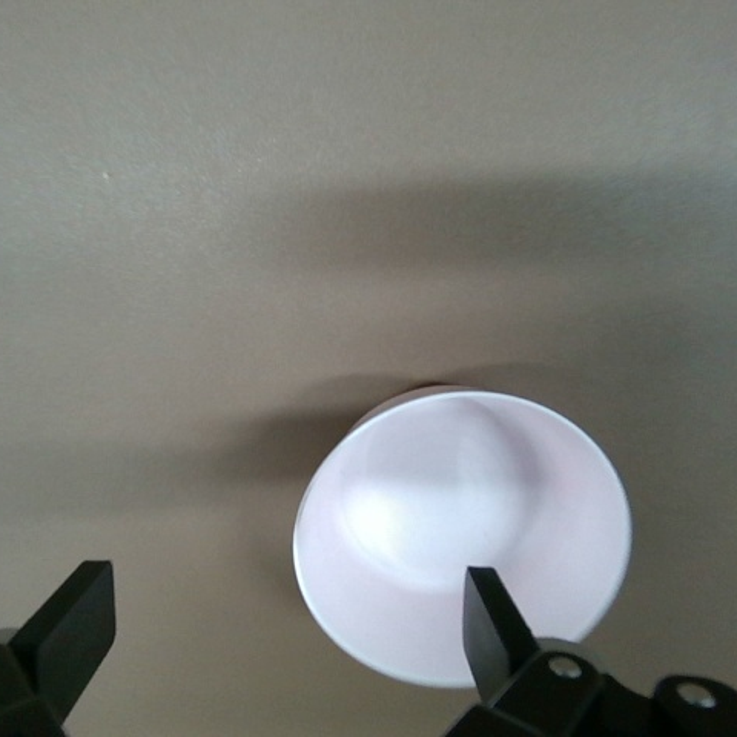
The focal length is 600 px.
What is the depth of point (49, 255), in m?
0.229
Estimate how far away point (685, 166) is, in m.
0.216
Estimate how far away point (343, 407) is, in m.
0.243
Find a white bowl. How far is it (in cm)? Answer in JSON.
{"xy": [456, 476], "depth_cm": 24.4}
